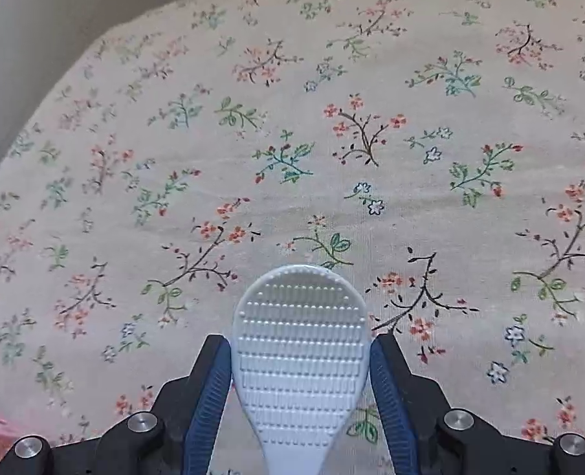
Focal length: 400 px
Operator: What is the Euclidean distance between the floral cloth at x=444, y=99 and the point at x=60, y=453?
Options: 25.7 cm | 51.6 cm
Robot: 25.7 cm
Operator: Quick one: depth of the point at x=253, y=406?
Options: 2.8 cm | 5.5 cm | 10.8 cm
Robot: 10.8 cm
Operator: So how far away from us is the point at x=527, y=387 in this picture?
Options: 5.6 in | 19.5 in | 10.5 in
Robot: 5.6 in
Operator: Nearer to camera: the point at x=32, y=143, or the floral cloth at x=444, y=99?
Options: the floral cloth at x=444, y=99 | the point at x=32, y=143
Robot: the floral cloth at x=444, y=99
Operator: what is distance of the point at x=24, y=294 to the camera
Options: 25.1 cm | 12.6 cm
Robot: 25.1 cm
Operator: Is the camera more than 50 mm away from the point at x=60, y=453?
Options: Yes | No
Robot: Yes
